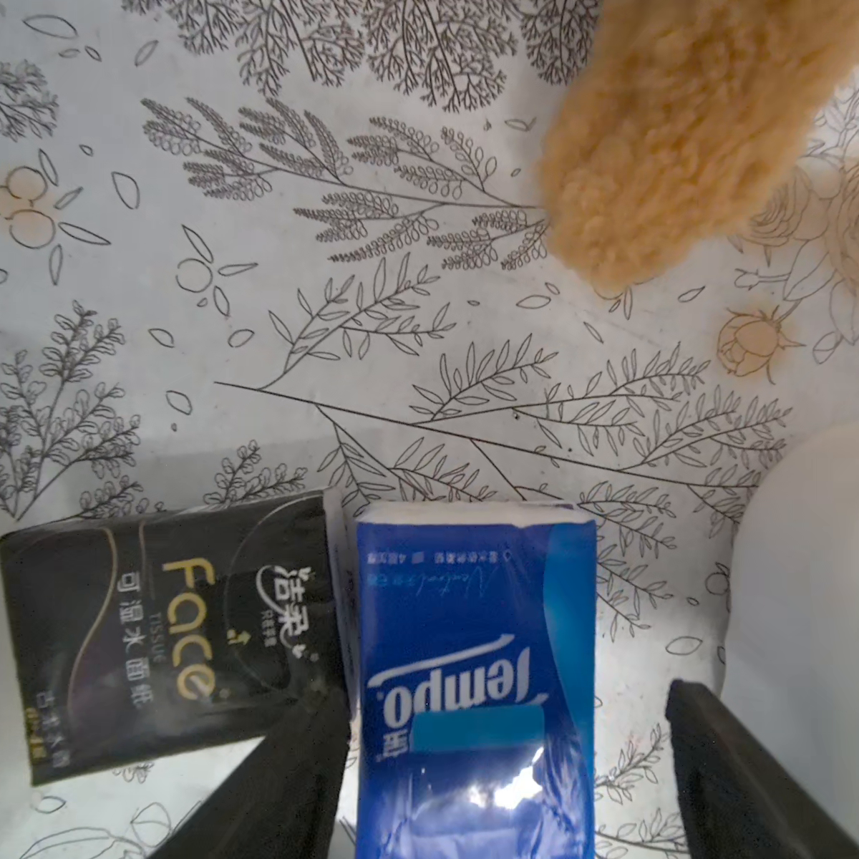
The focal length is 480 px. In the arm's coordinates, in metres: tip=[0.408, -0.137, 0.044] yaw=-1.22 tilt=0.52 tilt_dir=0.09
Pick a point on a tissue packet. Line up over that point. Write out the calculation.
Tissue packet: pixel (472, 654)
Where the gripper would land: (494, 694)
Error right in the picture: about -0.005 m
Error up in the picture: about 0.008 m
Picture right, in the arm's axes = (cos(yaw), sin(yaw)) = (cos(-1.22), sin(-1.22)) = (0.344, -0.939)
Picture up, in the arm's axes = (-sin(yaw), cos(yaw)) = (0.939, 0.344)
Move = error right * picture right + error up * picture up = -0.005 * (0.344, -0.939) + 0.008 * (0.939, 0.344) = (0.006, 0.007) m
Goal = tip + move = (0.408, -0.137) + (0.006, 0.007) = (0.414, -0.130) m
Length of the move = sqrt(0.006^2 + 0.007^2) = 0.009 m
Lined up before moving (within 0.02 m)? 0.009 < 0.02, so yes
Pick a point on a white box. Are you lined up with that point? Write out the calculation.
White box: pixel (843, 520)
Where the gripper would land: (494, 694)
Error right in the picture: about 0.063 m
Error up in the picture: about 0.035 m
Picture right, in the arm's axes = (cos(yaw), sin(yaw)) = (cos(-1.22), sin(-1.22)) = (0.344, -0.939)
Picture up, in the arm's axes = (-sin(yaw), cos(yaw)) = (0.939, 0.344)
Move = error right * picture right + error up * picture up = 0.063 * (0.344, -0.939) + 0.035 * (0.939, 0.344) = (0.055, -0.047) m
Goal = tip + move = (0.408, -0.137) + (0.055, -0.047) = (0.463, -0.184) m
Length of the move = sqrt(0.055^2 + (-0.047)^2) = 0.072 m
Lined up (within 0.02 m)? 0.072 >= 0.02, so no
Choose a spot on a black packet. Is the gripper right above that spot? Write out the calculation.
Black packet: pixel (167, 641)
Where the gripper would land: (494, 694)
Error right in the picture: about -0.065 m
Error up in the picture: about 0.012 m
Picture right, in the arm's axes = (cos(yaw), sin(yaw)) = (cos(-1.22), sin(-1.22)) = (0.344, -0.939)
Picture up, in the arm's axes = (-sin(yaw), cos(yaw)) = (0.939, 0.344)
Move = error right * picture right + error up * picture up = -0.065 * (0.344, -0.939) + 0.012 * (0.939, 0.344) = (-0.011, 0.065) m
Goal = tip + move = (0.408, -0.137) + (-0.011, 0.065) = (0.397, -0.072) m
Length of the move = sqrt((-0.011)^2 + 0.065^2) = 0.066 m
Lined up (within 0.02 m)? 0.066 >= 0.02, so no
